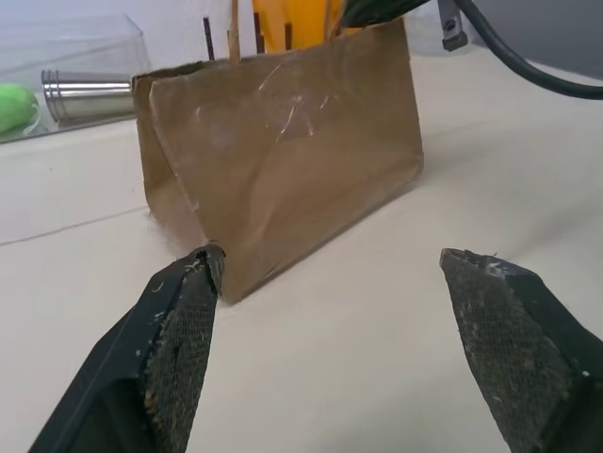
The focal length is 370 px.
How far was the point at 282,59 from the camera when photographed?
0.23 metres

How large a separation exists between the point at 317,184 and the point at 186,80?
0.334 feet

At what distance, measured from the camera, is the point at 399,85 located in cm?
28.8

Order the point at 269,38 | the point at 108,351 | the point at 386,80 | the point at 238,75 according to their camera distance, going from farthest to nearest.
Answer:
the point at 269,38 > the point at 386,80 > the point at 238,75 > the point at 108,351

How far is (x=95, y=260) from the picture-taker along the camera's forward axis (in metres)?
0.26

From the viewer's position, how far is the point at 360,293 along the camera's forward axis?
22.7cm

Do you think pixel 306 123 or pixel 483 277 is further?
pixel 306 123

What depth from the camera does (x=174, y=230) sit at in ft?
0.85

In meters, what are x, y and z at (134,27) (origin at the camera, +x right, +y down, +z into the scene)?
(-0.256, -0.308, 0.562)

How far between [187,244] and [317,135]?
0.11 meters

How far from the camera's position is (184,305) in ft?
0.24

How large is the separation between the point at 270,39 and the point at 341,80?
0.30 meters

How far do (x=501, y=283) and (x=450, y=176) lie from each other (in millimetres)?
287

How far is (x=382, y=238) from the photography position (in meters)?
0.27

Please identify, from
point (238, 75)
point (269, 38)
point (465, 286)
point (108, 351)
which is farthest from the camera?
point (269, 38)

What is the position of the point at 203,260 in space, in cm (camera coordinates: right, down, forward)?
(-2.4, 0.8, 9.0)

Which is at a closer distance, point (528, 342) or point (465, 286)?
point (528, 342)

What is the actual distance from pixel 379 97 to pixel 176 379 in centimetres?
26.0

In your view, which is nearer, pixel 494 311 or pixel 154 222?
pixel 494 311

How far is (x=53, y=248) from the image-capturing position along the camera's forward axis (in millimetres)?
269

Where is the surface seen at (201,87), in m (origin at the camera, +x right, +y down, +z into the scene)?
(-0.055, -0.078, 0.204)

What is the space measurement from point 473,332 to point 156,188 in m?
0.22

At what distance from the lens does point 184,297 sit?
7.2cm
